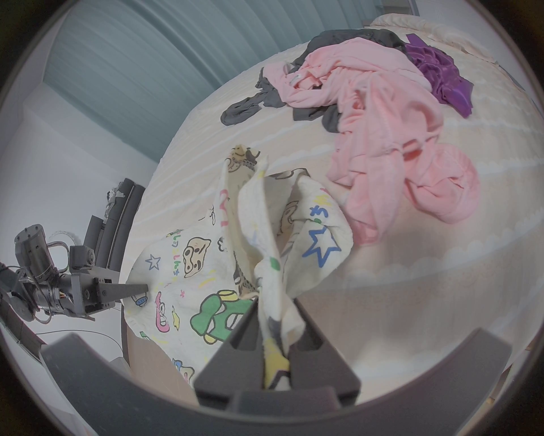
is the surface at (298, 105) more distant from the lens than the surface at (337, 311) yep
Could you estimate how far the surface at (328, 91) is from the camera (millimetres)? roughly 161mm
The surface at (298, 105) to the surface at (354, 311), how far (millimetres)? roughly 300mm
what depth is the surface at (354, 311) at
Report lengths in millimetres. roughly 97mm
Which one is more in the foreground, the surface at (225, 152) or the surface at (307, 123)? the surface at (307, 123)
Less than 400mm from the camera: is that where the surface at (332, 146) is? yep
